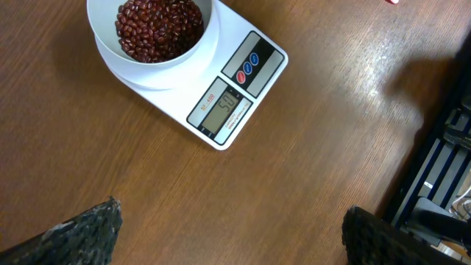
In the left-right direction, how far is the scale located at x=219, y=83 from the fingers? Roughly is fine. 2 centimeters to the left
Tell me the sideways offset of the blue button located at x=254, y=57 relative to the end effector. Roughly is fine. 2 centimeters to the right
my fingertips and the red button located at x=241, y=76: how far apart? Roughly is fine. approximately 23 centimeters
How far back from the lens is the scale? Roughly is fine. approximately 30 centimeters
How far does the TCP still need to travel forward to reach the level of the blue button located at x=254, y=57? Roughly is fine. approximately 24 centimeters
